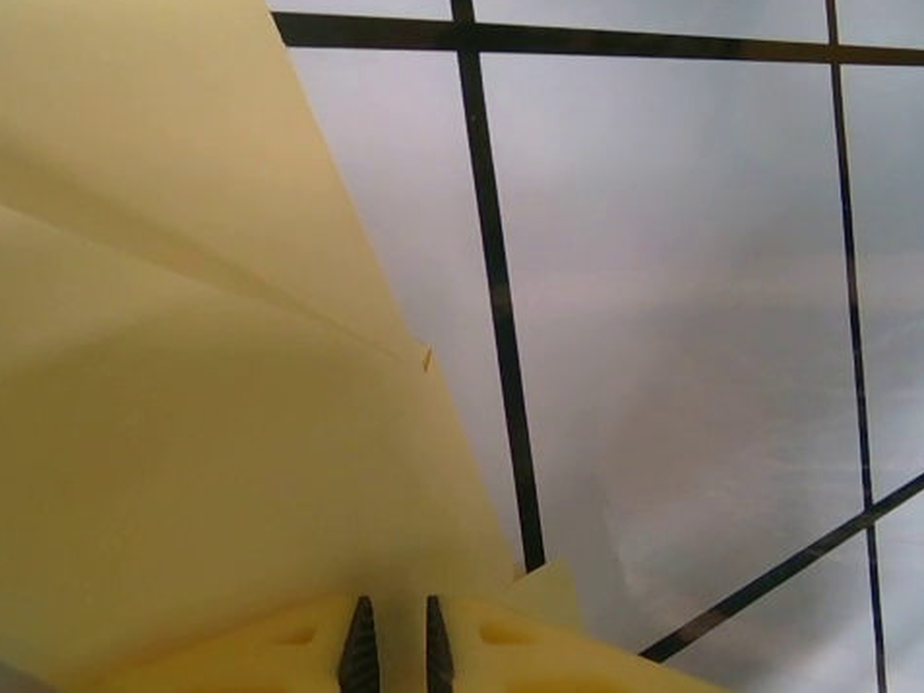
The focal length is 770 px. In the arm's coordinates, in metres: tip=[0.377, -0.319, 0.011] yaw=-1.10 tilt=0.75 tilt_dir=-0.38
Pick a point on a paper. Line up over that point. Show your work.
Paper: pixel (107, 397)
Where the gripper would land: (379, 618)
Offset right in the image ≈ -0.033 m
Offset up in the image ≈ 0.029 m
Image right, in the arm's axes = (cos(yaw), sin(yaw)) = (cos(-1.10), sin(-1.10)) = (0.454, -0.891)
Image up, in the arm's axes = (-sin(yaw), cos(yaw)) = (0.891, 0.454)
Move = offset right × image right + offset up × image up = -0.033 × (0.454, -0.891) + 0.029 × (0.891, 0.454) = (0.011, 0.043) m
Goal = tip + move = (0.377, -0.319) + (0.011, 0.043) = (0.388, -0.276) m
Length of the move = √(0.011² + 0.043²) = 0.044 m
Lined up before moving (within 0.02 m)? 0.044 ≥ 0.02, so no
